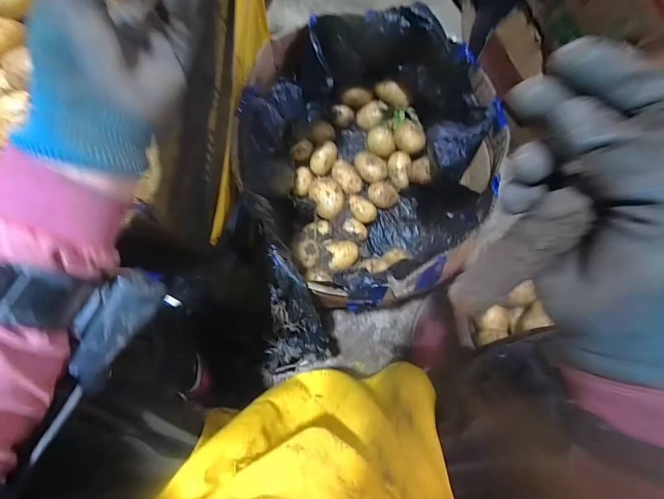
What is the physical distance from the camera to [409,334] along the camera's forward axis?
2.465 ft

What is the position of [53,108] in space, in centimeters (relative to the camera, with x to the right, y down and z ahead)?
(-15.1, -7.6, 18.3)

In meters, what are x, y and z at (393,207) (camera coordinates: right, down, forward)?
(0.134, -0.092, 0.786)

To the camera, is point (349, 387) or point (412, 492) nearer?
point (412, 492)

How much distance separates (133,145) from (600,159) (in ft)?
0.804

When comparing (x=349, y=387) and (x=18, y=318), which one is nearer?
(x=18, y=318)

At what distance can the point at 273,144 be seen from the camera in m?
0.620

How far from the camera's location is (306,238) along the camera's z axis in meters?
0.684

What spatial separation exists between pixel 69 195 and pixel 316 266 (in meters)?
0.511

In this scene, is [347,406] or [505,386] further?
[347,406]

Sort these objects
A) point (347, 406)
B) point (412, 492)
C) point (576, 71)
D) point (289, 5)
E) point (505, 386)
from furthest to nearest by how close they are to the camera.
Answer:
point (289, 5) > point (347, 406) > point (412, 492) > point (505, 386) > point (576, 71)

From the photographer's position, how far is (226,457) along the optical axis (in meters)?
0.368

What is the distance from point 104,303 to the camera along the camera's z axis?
221 mm

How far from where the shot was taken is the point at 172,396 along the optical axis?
0.389 m

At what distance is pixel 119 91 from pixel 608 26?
1.912ft

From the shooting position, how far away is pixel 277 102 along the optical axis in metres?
0.576

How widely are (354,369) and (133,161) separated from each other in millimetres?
617

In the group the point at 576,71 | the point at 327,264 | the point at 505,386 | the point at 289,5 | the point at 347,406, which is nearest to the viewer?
the point at 576,71

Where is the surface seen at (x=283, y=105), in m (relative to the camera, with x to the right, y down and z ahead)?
(-0.082, -0.239, 0.583)

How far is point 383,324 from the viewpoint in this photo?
0.753m

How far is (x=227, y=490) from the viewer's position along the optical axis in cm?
31.3

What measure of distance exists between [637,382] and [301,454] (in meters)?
0.283

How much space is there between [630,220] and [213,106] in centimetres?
45.1
